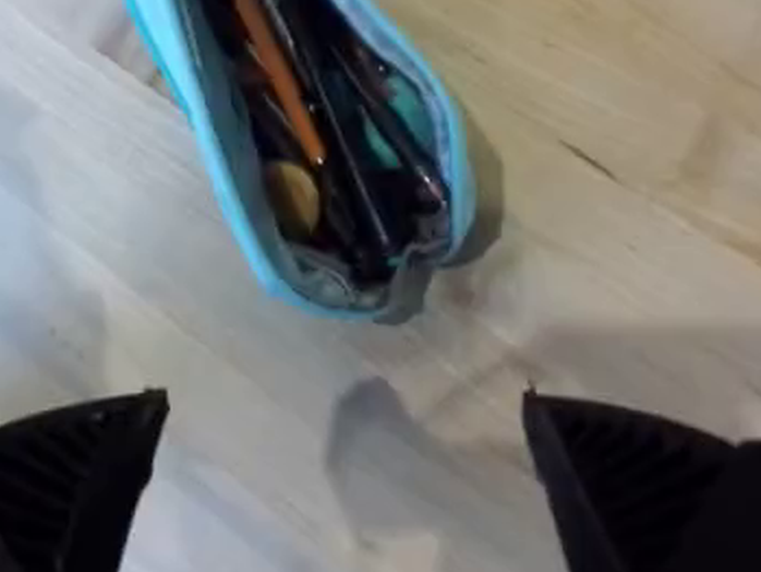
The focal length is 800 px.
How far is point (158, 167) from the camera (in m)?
0.42
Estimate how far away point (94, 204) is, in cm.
43.0
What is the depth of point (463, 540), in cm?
38.1
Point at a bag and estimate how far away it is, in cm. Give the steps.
Location: (175, 55)
Endpoints: (205, 166), (428, 61)
Size in the image = √((428 − 205)² + (166 − 61)²) = 246 px
Physical size ≈ 9.2 cm
Depth = focal length × physical size / size in the image = 800 × 9.2 / 246 = 29.9 cm
